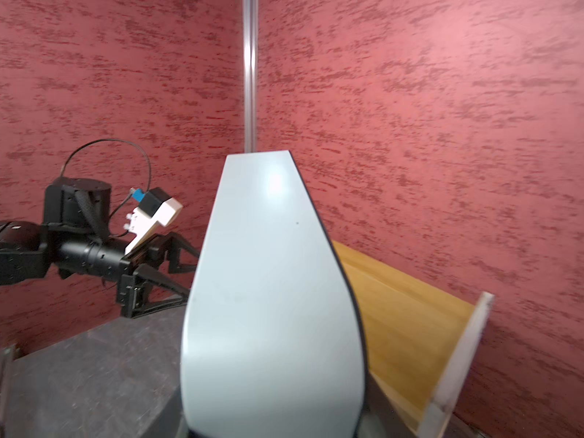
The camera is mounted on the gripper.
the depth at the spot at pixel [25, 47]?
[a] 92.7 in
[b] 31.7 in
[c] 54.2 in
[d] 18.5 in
d
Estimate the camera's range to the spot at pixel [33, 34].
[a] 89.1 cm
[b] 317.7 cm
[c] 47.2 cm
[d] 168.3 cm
c
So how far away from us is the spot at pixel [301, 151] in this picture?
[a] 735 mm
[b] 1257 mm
a
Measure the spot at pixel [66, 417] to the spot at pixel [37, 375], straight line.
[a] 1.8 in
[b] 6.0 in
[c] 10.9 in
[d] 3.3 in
b
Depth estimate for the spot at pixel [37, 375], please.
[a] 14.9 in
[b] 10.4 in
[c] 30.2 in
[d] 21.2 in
d
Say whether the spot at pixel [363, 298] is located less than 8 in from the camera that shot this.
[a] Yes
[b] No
b
